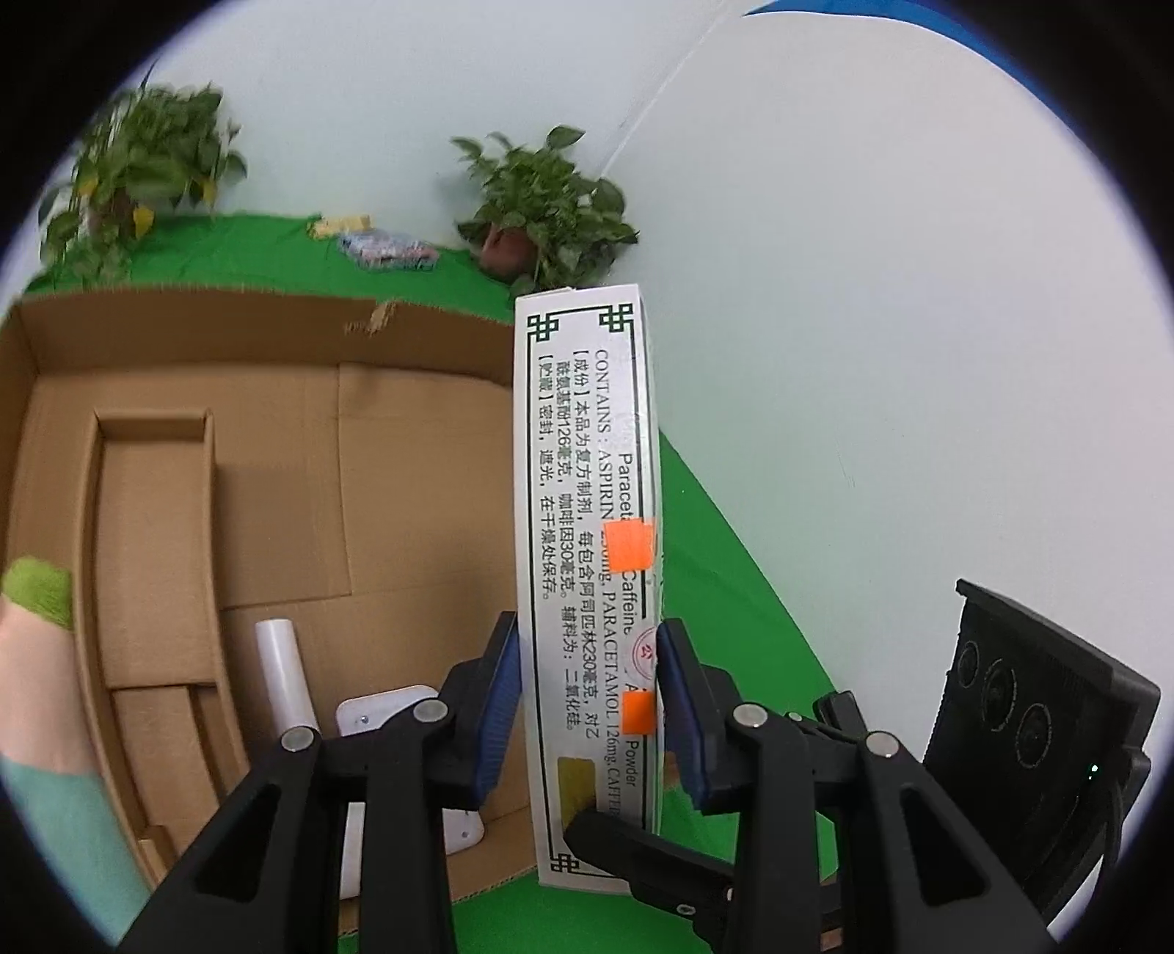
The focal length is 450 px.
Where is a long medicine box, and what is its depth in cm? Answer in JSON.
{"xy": [587, 557], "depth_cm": 10.9}
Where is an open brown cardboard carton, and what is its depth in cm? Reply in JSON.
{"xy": [279, 470], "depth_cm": 22.1}
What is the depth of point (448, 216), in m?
0.79
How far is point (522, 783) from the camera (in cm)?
24.4
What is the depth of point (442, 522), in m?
0.28
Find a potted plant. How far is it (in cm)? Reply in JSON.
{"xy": [547, 205], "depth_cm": 70.1}
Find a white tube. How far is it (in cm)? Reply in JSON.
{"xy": [282, 672], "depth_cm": 16.7}
